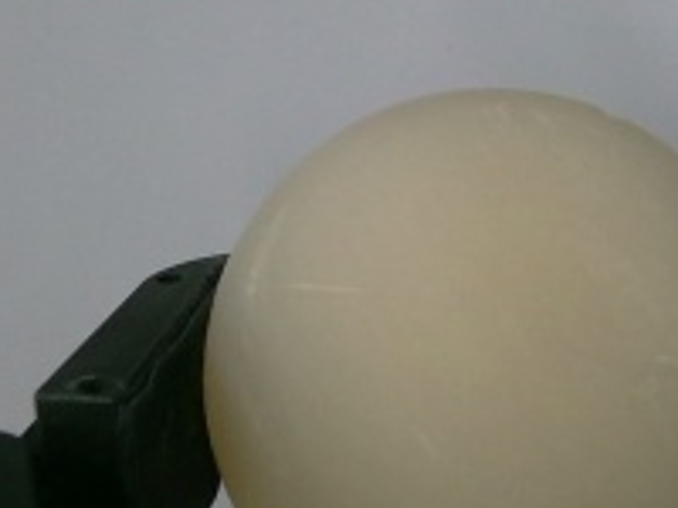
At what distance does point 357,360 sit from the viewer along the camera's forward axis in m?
0.070

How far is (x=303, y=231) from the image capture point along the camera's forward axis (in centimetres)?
7.6

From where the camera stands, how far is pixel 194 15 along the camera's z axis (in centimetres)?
18.3

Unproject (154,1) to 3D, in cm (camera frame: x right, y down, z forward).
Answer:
(-4.5, -6.2, 18.5)

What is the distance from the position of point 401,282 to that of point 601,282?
0.74 inches

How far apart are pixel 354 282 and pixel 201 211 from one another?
10.1cm

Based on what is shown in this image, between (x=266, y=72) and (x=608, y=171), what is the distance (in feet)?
0.389

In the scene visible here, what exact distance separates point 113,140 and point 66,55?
27 millimetres

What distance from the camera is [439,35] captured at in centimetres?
17.2

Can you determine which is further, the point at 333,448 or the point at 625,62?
the point at 625,62

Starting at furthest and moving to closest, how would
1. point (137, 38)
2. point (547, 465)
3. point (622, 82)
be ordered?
point (137, 38), point (622, 82), point (547, 465)

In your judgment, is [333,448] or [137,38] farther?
[137,38]

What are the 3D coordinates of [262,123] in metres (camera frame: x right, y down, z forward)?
(-0.017, -0.030, 0.172)

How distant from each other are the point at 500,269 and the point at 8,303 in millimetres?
132

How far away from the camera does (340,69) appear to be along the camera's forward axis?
0.567 ft

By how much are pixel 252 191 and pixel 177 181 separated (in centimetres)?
1.8

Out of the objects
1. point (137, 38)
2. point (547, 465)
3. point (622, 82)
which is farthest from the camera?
point (137, 38)

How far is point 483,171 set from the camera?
0.072 metres

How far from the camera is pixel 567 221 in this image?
0.069m

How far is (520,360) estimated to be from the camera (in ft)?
0.217

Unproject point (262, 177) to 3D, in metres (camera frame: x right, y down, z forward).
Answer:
(-0.017, -0.017, 0.168)

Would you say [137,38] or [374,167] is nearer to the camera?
[374,167]

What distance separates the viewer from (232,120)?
6.81 inches
